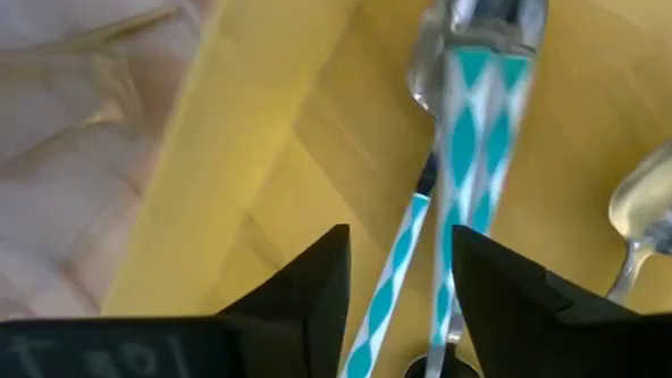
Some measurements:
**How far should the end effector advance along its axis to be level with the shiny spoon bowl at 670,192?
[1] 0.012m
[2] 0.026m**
[1]

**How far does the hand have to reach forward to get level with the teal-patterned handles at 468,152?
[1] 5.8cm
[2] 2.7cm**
[2]

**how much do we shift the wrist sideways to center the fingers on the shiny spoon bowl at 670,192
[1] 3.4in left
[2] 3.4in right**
[2]

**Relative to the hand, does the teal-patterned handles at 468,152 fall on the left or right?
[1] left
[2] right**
[2]

